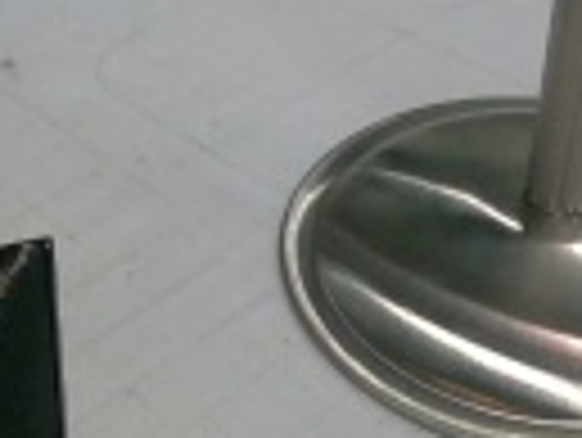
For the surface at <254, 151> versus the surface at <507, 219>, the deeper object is the surface at <254, 151>.
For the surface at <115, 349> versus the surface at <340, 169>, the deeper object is the surface at <340, 169>.
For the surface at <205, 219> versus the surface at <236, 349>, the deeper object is the surface at <205, 219>.
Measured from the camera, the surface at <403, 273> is 26 centimeters away.
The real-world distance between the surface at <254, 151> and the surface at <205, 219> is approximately 4 centimeters.
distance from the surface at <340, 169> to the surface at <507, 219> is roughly 6 centimeters
